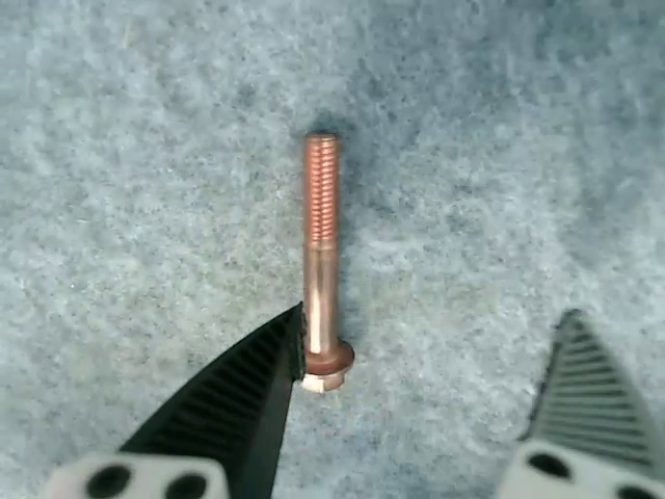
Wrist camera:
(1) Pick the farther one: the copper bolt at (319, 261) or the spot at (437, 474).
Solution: spot at (437, 474)
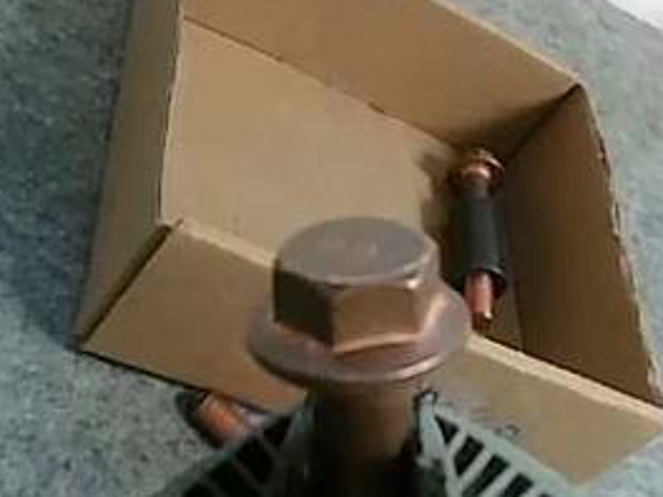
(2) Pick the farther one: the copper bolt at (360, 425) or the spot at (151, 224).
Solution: spot at (151, 224)
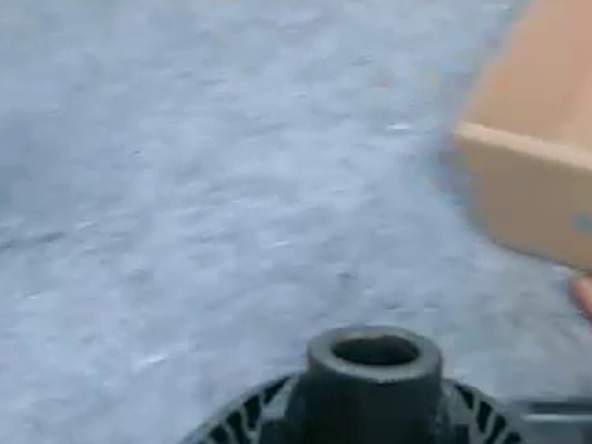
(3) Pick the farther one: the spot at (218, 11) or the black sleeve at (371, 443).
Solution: spot at (218, 11)
